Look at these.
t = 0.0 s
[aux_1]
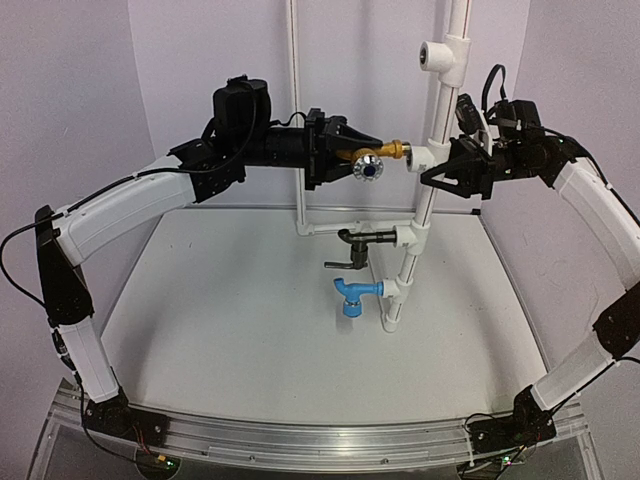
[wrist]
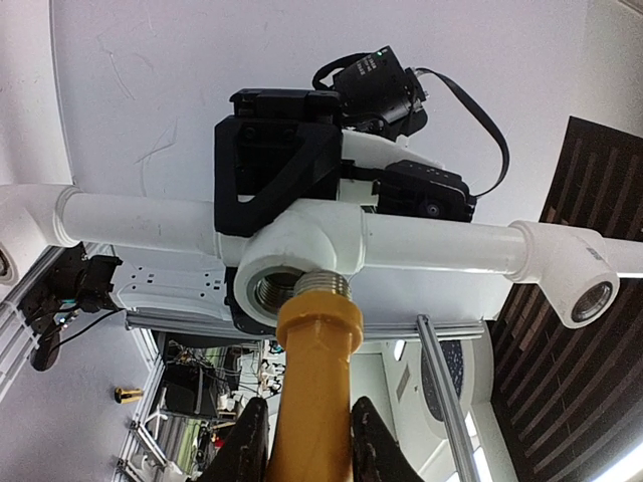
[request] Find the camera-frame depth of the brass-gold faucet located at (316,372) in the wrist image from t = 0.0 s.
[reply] about 8.4 cm
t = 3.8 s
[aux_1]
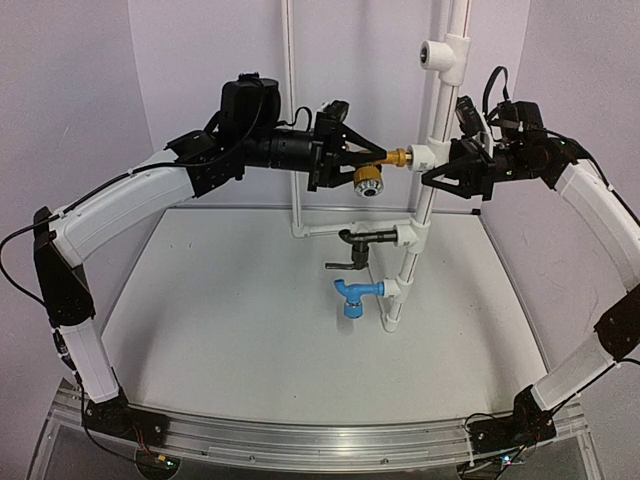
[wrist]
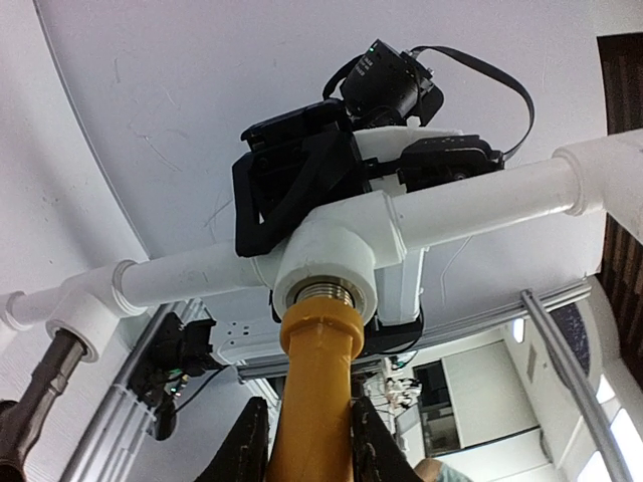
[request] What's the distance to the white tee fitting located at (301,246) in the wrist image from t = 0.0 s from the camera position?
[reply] about 12.3 cm
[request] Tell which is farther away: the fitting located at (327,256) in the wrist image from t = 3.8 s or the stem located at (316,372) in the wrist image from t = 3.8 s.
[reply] the fitting
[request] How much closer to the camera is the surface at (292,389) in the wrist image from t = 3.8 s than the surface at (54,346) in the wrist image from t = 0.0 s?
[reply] 37.8 cm
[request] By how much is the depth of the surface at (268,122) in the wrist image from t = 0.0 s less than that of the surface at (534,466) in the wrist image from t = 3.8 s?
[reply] 266.5 cm
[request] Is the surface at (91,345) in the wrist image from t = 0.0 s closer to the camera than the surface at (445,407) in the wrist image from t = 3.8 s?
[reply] yes
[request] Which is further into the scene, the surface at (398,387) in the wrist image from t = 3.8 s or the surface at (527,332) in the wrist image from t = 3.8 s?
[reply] the surface at (527,332) in the wrist image from t = 3.8 s
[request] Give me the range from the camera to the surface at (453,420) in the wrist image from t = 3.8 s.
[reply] about 390.2 cm
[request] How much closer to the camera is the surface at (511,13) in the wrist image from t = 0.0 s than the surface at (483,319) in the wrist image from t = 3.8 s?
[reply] 26.1 cm
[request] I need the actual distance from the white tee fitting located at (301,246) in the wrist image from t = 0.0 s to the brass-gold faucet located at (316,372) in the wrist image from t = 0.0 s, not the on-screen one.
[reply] about 5.0 cm
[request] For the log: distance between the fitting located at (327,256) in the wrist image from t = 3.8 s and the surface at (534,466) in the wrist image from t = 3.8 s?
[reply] about 469.3 cm
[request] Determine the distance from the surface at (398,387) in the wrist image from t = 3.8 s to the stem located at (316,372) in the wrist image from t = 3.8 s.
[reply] about 283.9 cm
